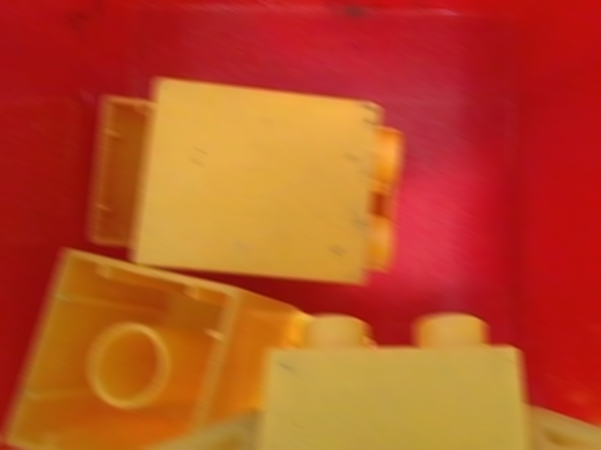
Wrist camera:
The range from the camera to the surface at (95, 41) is 13.9 cm.
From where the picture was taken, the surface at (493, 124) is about 15.5 cm away.
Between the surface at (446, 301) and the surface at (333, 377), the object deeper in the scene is the surface at (446, 301).
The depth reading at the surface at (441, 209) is 15.6 cm.
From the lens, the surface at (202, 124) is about 10.7 cm away.
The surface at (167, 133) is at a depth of 10.8 cm.
